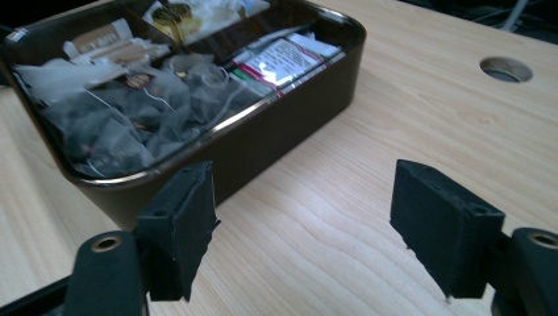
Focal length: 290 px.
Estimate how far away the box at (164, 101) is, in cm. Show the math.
Real size ≈ 23.4 cm
Endpoints: (42, 137), (362, 45)
Size in pixels = √((362 − 42)² + (137 − 45)²) = 333 px
Distance from the camera = focal length × real size / size in pixels = 290 × 23.4 / 333 = 20.4 cm
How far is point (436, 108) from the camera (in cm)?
27.3
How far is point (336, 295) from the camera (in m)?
0.171
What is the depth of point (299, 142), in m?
0.247
